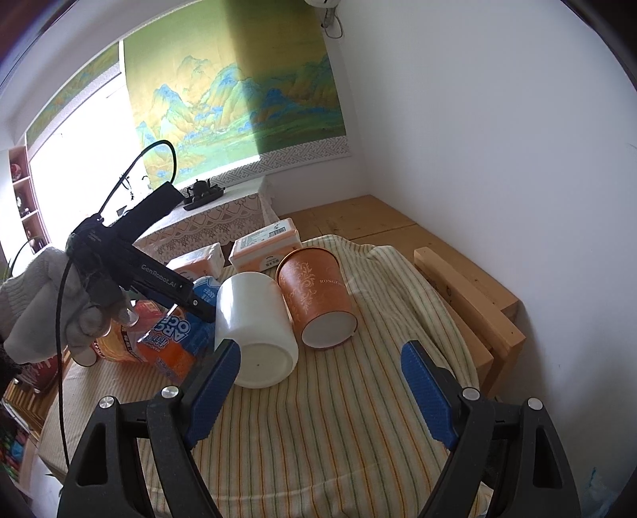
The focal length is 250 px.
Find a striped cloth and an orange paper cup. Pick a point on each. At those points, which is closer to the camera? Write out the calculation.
Striped cloth: at (337, 439), depth ≈ 15.4 cm
Orange paper cup: at (310, 281), depth ≈ 23.2 cm
Comparison: 15.4 < 23.2
Answer: striped cloth
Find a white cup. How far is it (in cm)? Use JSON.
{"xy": [253, 317], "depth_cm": 19.2}
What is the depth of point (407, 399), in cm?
16.9
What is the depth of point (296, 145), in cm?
155.3
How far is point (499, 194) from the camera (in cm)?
59.2
